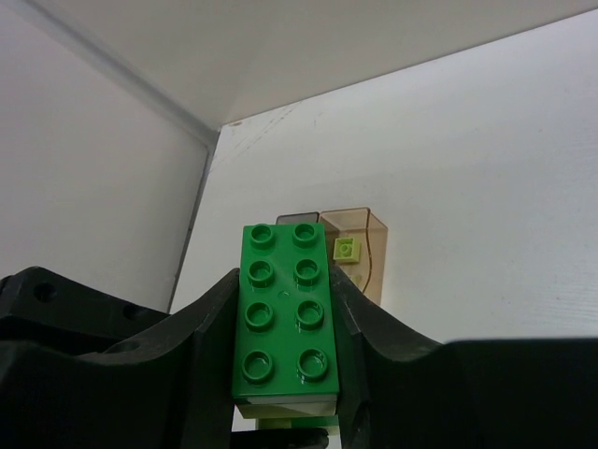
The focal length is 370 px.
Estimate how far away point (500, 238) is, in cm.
42.8
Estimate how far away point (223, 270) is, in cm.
70.7
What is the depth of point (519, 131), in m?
0.458
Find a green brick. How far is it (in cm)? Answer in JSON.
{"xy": [285, 353], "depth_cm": 11.0}
